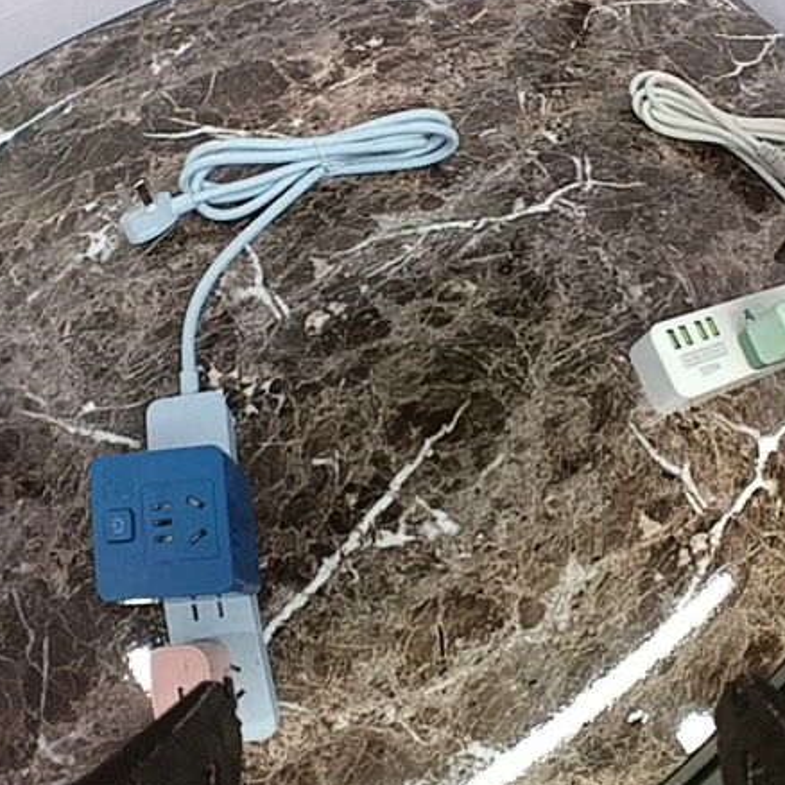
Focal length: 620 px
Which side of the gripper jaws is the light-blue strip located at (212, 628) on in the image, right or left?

Left

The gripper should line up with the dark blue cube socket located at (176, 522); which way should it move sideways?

Left

